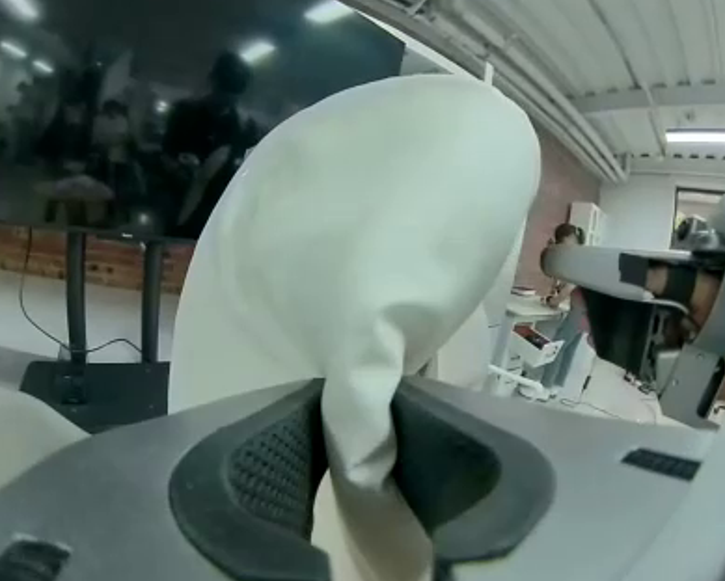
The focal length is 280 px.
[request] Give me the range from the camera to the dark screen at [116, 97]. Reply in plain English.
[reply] Roughly 13.8 inches from the viewpoint.
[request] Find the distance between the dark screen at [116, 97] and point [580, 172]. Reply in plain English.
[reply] Around 164.5 inches, point to point.
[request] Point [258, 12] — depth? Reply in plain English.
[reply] It's roughly 16.2 inches from the lens.
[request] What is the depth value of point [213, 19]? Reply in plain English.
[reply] Roughly 14.7 inches.
